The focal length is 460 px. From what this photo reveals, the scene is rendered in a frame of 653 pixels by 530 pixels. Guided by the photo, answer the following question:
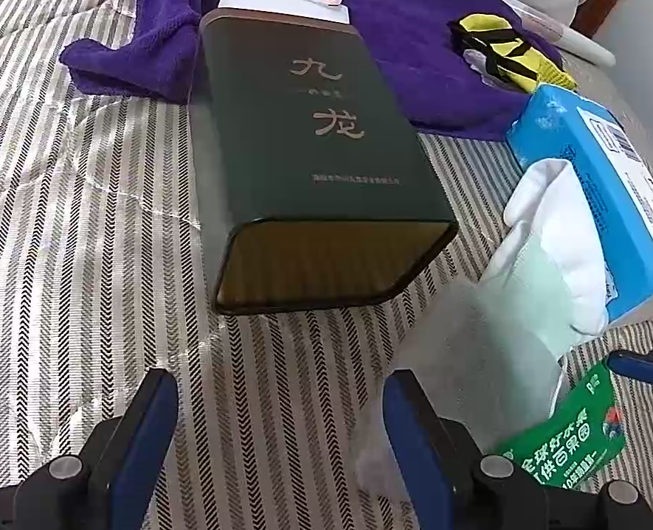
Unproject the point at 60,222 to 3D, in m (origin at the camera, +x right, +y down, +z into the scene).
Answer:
(-0.109, -0.018, 0.164)

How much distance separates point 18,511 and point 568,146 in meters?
0.305

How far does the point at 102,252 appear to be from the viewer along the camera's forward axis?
0.541 ft

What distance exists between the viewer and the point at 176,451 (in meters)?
0.139

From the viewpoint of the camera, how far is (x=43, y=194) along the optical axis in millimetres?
167

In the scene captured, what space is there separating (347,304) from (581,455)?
14.3 centimetres

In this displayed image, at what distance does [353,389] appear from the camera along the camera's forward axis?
173mm

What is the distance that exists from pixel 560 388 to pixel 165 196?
0.711ft

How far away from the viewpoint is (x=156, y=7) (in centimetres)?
22.1

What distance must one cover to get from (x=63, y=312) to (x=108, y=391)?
3.5 centimetres

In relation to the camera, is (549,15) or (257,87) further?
(549,15)

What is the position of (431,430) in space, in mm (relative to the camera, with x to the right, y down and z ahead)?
(23, 35, 91)

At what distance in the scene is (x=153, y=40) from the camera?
18.6 cm

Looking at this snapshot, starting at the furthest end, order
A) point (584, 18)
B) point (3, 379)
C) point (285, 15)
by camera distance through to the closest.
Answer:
1. point (584, 18)
2. point (285, 15)
3. point (3, 379)

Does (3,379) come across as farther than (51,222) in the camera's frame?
No

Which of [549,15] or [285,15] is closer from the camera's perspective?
[285,15]

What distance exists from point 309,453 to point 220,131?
0.382ft

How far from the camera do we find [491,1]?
0.401 meters

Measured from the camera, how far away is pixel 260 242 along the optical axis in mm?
130

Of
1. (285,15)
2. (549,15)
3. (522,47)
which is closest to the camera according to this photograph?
(285,15)

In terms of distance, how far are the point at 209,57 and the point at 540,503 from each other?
17.5 cm

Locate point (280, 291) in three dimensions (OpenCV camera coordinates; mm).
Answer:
(-16, 10, 163)

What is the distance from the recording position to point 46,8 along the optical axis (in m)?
0.231
